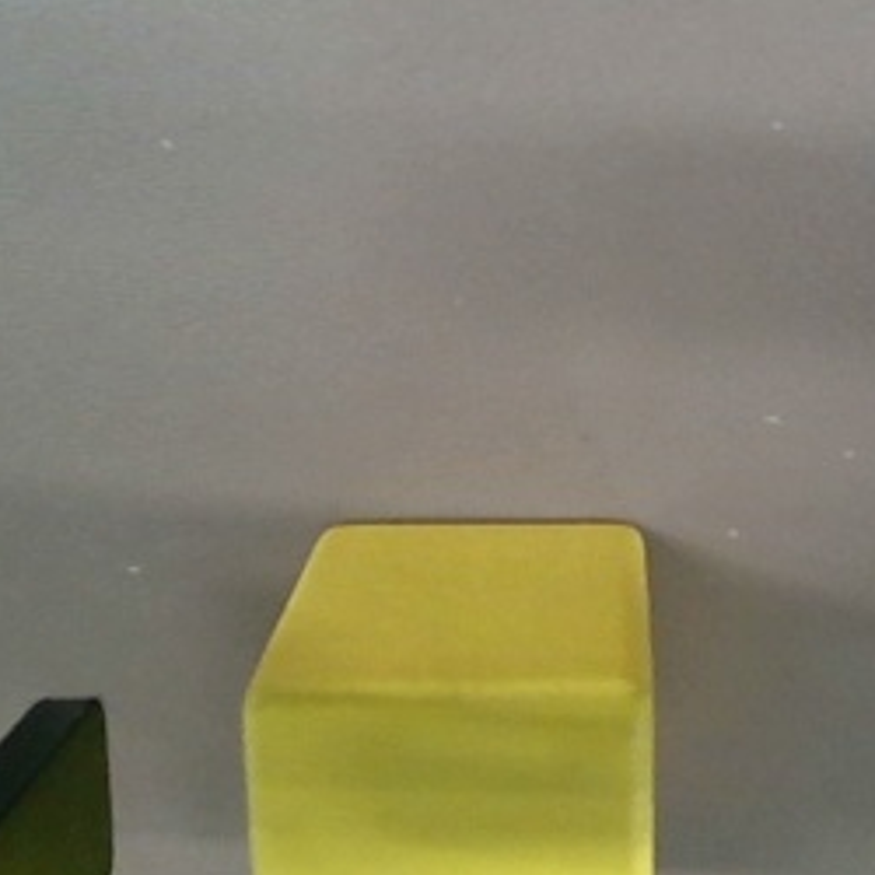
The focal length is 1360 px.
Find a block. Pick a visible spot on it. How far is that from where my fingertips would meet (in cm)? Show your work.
Where the fingertips would meet: pixel (518, 743), depth ≈ 16.4 cm
Block: pixel (453, 771), depth ≈ 16.5 cm
Forward = object depth - fingertip depth = 16.5 - 16.4 = 0.1 cm
Right of the fingertips ≈ -0.8 cm
Down from the fingertips ≈ 0.4 cm
Distance = √(forward² + right² + down²) = √(0.1² + (-0.8)² + 0.4²) = 0.9 cm
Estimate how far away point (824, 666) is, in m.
0.21
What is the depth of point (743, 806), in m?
0.22
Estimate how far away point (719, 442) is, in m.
0.21
